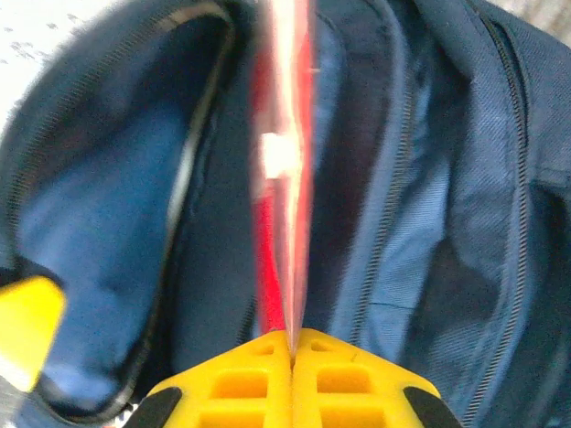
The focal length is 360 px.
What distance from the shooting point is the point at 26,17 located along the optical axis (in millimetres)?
489

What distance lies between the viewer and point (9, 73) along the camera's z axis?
0.546m

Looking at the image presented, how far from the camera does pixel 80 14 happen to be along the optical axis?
50.2 cm

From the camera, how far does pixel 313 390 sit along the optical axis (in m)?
0.063

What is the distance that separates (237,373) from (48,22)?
2.023 ft

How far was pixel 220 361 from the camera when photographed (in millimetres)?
74

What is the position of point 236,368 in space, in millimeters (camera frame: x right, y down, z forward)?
(-10, 31, 72)

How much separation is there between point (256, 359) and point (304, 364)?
0.010 metres

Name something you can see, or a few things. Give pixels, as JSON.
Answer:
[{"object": "backpack", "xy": [407, 214]}]

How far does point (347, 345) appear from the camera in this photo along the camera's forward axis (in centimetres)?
8.1

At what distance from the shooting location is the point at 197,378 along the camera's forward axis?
0.068m

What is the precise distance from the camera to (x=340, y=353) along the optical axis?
7.6 centimetres

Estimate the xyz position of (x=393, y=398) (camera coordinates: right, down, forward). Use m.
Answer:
(0.018, 0.031, 0.060)

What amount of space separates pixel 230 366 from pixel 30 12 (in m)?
0.613

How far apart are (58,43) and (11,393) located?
1.903ft
